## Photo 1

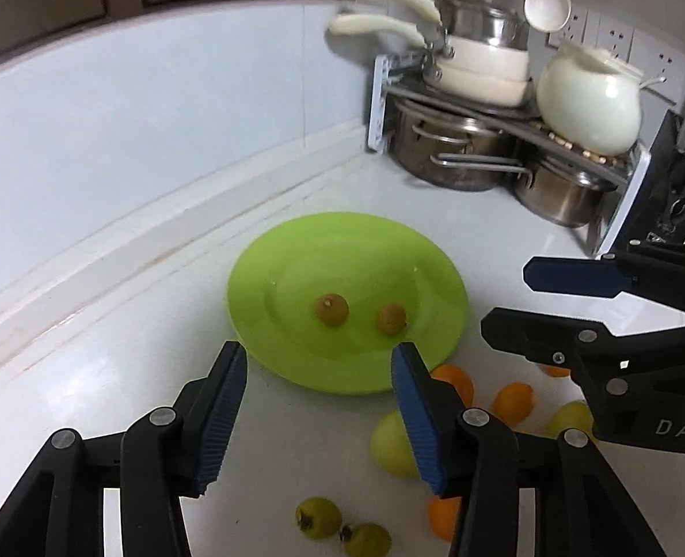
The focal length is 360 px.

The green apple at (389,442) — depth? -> The distance between the camera and the green apple at (389,442) comes out to 20.1cm.
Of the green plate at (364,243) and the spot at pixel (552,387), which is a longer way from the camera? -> Between the green plate at (364,243) and the spot at pixel (552,387), the one lying at greater depth is the green plate at (364,243).
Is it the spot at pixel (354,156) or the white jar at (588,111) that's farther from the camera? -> Between the spot at pixel (354,156) and the white jar at (588,111), the more distant from the lens is the spot at pixel (354,156).
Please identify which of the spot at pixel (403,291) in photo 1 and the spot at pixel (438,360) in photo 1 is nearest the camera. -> Of the spot at pixel (403,291) in photo 1 and the spot at pixel (438,360) in photo 1, the camera is closer to the spot at pixel (438,360) in photo 1.
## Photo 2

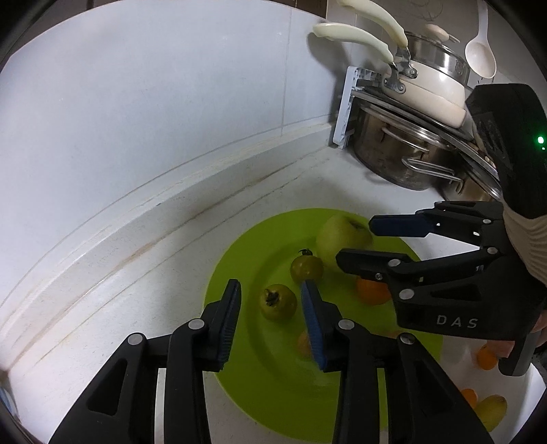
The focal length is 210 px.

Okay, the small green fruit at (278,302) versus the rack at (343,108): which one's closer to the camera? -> Between the small green fruit at (278,302) and the rack at (343,108), the lens is nearest to the small green fruit.
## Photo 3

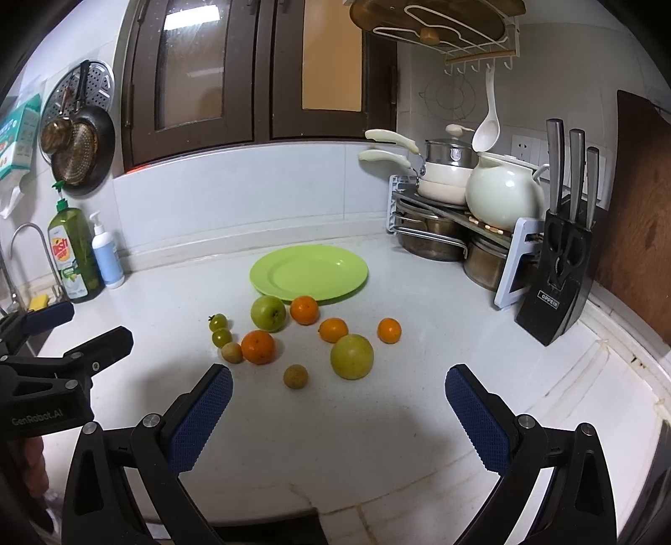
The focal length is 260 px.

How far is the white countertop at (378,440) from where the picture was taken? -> The image puts the white countertop at (378,440) at a depth of 21.7cm.
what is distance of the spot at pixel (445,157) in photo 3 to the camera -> The spot at pixel (445,157) in photo 3 has a depth from the camera of 48.0cm.
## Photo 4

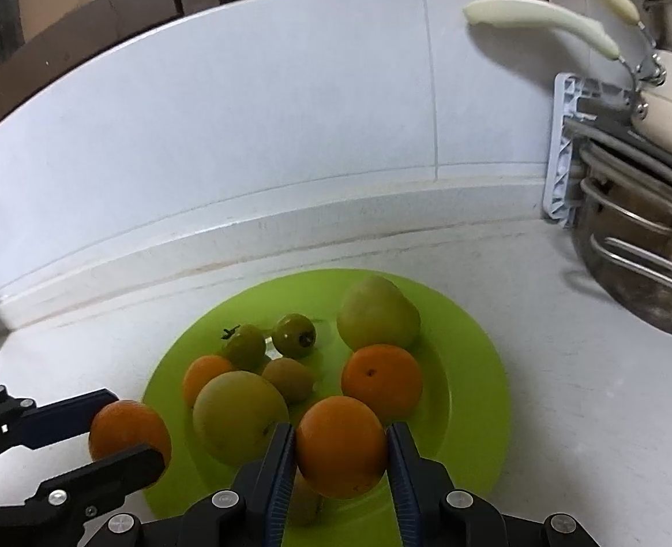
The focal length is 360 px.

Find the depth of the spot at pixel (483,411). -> Relative to the camera, the spot at pixel (483,411) sits at a depth of 16.1cm.
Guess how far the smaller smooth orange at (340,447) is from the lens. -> Relative to the camera, the smaller smooth orange at (340,447) sits at a depth of 9.9cm.
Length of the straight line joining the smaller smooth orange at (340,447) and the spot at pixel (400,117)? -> Measured point to point, the smaller smooth orange at (340,447) and the spot at pixel (400,117) are 28.8cm apart.
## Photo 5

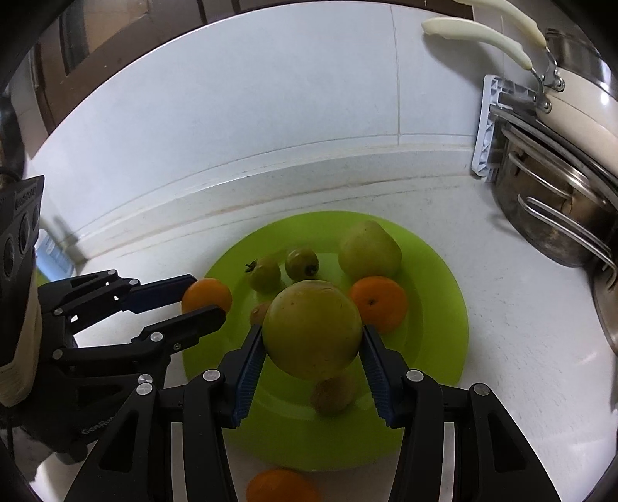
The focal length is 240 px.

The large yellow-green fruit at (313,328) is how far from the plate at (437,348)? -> Measured in 3D, the distance from the plate at (437,348) to the large yellow-green fruit at (313,328) is 10.0cm.
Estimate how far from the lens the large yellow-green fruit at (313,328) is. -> The large yellow-green fruit at (313,328) appears at a camera distance of 9.3cm.
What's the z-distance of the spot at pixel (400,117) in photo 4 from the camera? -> The camera is separated from the spot at pixel (400,117) in photo 4 by 30.1cm.
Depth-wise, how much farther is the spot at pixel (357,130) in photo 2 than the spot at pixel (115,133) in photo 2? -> The difference in camera distance, the spot at pixel (357,130) in photo 2 minus the spot at pixel (115,133) in photo 2, is 20.1cm.
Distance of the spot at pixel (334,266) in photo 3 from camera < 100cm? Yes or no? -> yes
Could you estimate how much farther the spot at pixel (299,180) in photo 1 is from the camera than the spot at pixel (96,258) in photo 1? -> How much farther the spot at pixel (299,180) in photo 1 is than the spot at pixel (96,258) in photo 1 from the camera: 18.3cm.
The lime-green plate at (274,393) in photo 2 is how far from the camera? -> Measured from the camera, the lime-green plate at (274,393) in photo 2 is 11.4cm away.
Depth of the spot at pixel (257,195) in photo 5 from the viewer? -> Looking through the camera, the spot at pixel (257,195) in photo 5 is about 29.5cm away.
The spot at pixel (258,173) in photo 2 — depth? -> The spot at pixel (258,173) in photo 2 lies at roughly 27.8cm from the camera.
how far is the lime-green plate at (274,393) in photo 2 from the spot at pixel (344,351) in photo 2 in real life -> Going straight from the spot at pixel (344,351) in photo 2 to the lime-green plate at (274,393) in photo 2 covers 8.8cm.
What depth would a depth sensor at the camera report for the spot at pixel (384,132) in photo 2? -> The distance from the camera to the spot at pixel (384,132) in photo 2 is 26.2cm.
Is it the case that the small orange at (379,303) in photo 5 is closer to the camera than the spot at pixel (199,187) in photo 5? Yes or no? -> yes
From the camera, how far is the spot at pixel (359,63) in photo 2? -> The spot at pixel (359,63) in photo 2 appears at a camera distance of 29.7cm.
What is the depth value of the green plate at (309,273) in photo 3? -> The image puts the green plate at (309,273) in photo 3 at a depth of 49.6cm.
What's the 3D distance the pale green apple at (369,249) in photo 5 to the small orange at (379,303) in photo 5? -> Straight-line distance, the pale green apple at (369,249) in photo 5 to the small orange at (379,303) in photo 5: 4.2cm.
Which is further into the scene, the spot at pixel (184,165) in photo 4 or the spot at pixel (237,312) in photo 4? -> Ranking the spot at pixel (184,165) in photo 4 and the spot at pixel (237,312) in photo 4 by depth, the farther comes out as the spot at pixel (184,165) in photo 4.
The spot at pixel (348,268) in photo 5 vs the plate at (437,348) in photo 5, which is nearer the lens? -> Between the spot at pixel (348,268) in photo 5 and the plate at (437,348) in photo 5, the lens is nearest to the plate at (437,348) in photo 5.
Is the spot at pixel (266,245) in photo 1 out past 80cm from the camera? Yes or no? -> no
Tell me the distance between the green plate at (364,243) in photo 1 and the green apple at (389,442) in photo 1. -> Straight-line distance, the green plate at (364,243) in photo 1 to the green apple at (389,442) in photo 1: 22.7cm.
